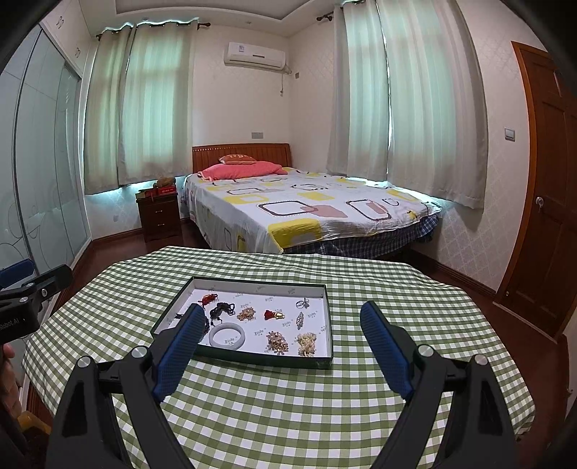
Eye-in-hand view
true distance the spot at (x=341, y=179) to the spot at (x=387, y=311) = 70.7in
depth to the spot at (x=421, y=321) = 16.2in
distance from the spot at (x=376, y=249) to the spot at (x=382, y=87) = 60.2in
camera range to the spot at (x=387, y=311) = 17.8in
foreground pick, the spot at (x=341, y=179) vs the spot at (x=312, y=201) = the spot at (x=312, y=201)
